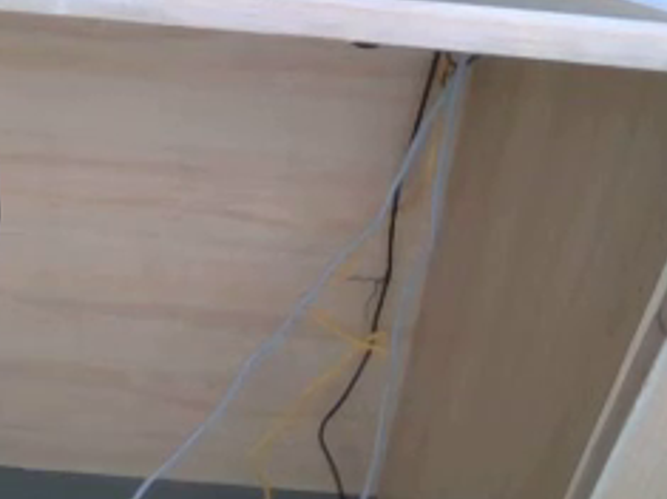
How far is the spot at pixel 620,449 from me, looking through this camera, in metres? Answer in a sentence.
The depth of the spot at pixel 620,449 is 0.473 m.
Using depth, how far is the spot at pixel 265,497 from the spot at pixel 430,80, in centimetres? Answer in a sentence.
In the real scene, the spot at pixel 265,497 and the spot at pixel 430,80 are separated by 60.5 cm, point to point.
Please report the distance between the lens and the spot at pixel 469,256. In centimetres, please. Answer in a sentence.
In camera coordinates, the spot at pixel 469,256 has a depth of 77.2 cm.
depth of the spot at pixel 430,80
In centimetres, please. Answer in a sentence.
The depth of the spot at pixel 430,80 is 83.6 cm.
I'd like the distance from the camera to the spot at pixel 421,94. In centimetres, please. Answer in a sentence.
Along the camera's viewing axis, the spot at pixel 421,94 is 85.3 cm out.
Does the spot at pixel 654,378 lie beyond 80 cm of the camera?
No.
